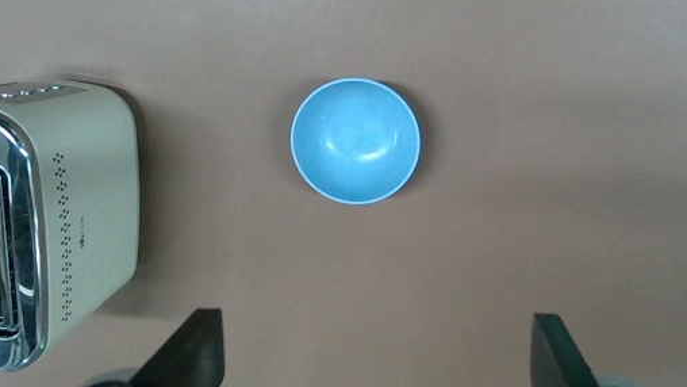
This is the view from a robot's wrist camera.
The blue bowl seen at 354,137 measures 137 mm across.
Looking through the camera, the blue bowl seen at 354,137 is about 593 mm away.
